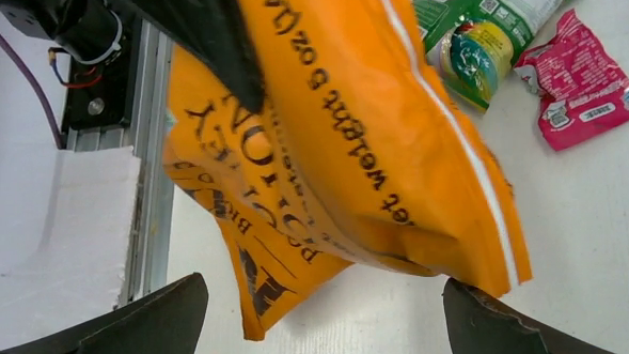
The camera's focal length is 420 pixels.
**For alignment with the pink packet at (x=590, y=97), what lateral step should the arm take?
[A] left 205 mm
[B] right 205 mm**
B

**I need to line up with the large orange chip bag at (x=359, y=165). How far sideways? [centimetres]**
Right 1.1 cm

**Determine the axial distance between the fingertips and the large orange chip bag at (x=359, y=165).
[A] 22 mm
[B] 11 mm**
B

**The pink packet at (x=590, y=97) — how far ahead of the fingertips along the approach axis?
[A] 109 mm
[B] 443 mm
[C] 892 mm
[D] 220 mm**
D

